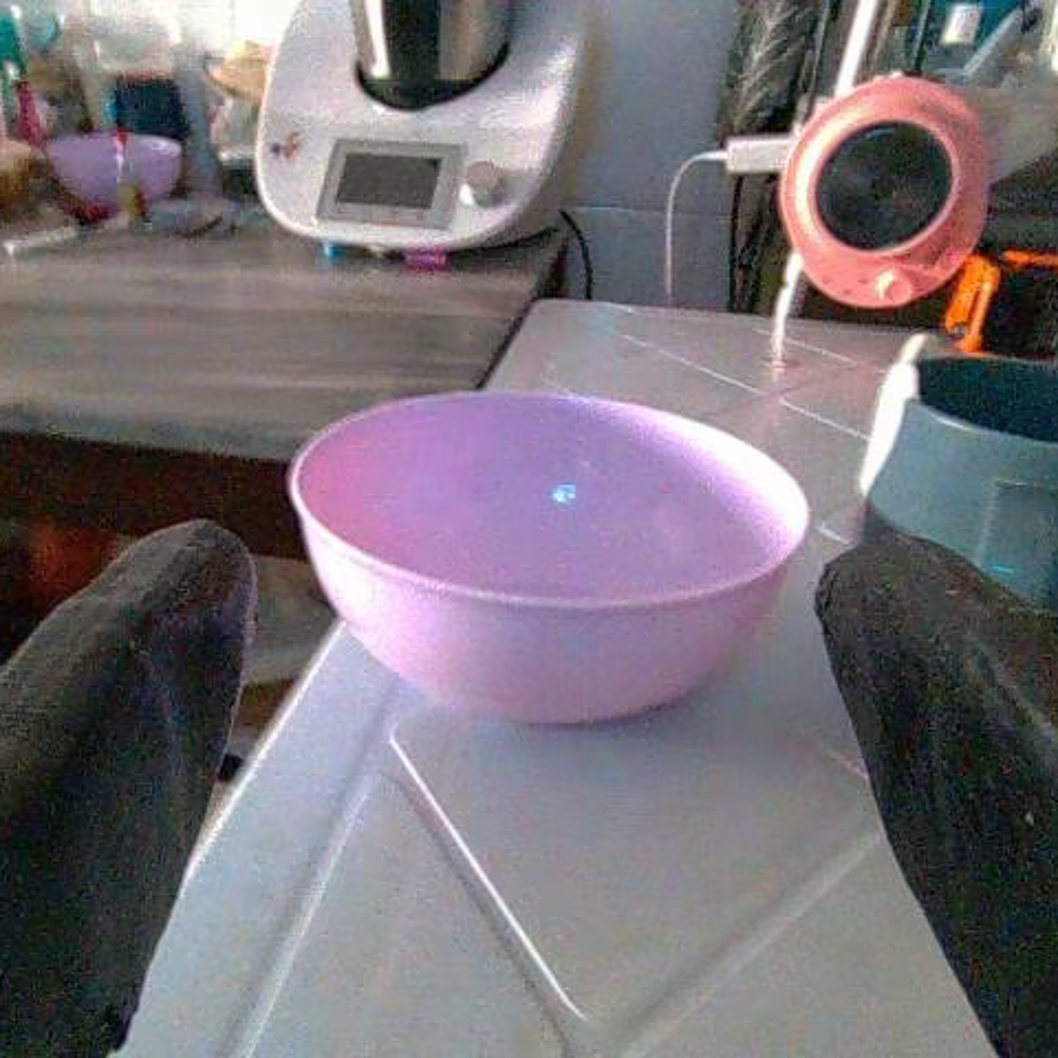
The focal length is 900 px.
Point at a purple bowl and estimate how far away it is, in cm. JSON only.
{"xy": [545, 543], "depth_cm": 29.3}
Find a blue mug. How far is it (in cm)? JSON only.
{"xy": [1023, 497], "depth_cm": 20.5}
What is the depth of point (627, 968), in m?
0.18
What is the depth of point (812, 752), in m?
0.24
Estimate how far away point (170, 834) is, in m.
0.08
